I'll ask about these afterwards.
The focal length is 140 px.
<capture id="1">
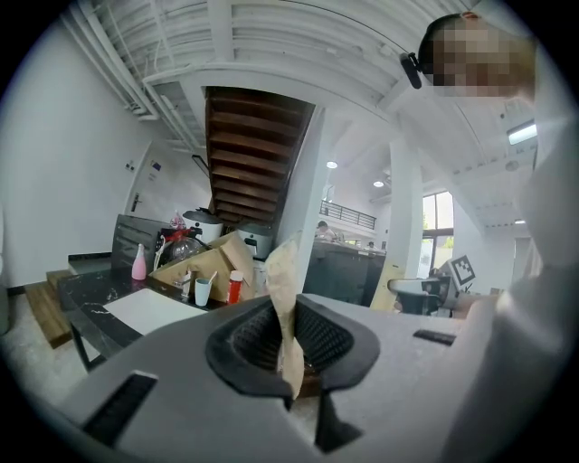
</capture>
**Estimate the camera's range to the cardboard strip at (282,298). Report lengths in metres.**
About 0.09 m.

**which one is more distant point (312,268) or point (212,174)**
It's point (212,174).

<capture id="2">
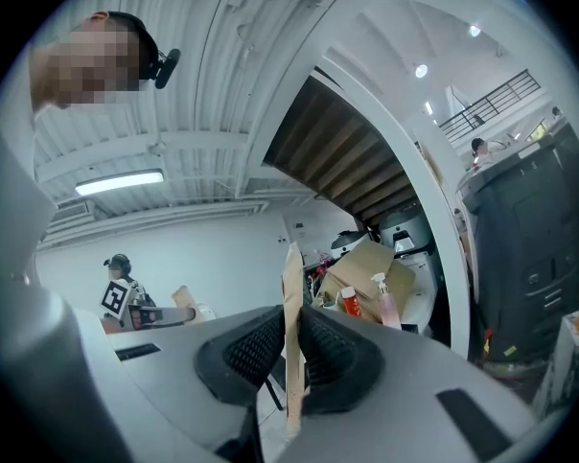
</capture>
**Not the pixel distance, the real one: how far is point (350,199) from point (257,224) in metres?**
Best guess: 2.03 m.

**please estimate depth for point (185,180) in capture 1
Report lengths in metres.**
Roughly 2.95 m from the viewpoint.

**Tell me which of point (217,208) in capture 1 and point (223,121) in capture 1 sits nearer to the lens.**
I'd say point (223,121) in capture 1.

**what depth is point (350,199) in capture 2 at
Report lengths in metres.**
I'd estimate 2.41 m.

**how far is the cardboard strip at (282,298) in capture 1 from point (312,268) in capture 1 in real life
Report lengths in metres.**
Somewhere around 1.13 m.

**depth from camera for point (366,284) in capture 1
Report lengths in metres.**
1.18 m, roughly.

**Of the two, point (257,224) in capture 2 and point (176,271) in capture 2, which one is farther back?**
Point (257,224) in capture 2 is further away.

